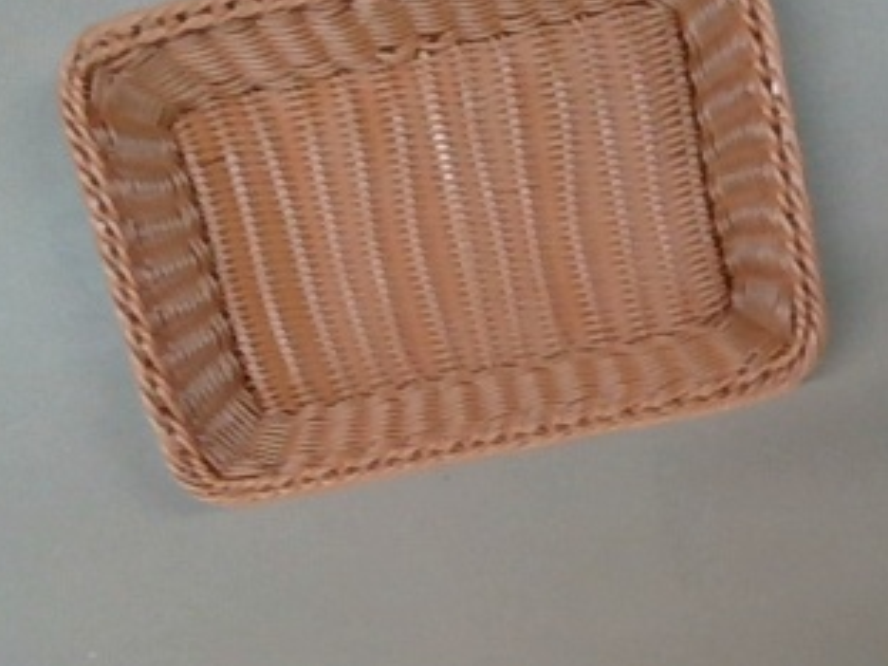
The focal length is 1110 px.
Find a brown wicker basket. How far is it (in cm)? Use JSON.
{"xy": [448, 200], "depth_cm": 59.5}
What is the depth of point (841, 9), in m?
0.581
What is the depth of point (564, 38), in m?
0.578
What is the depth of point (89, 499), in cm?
63.1
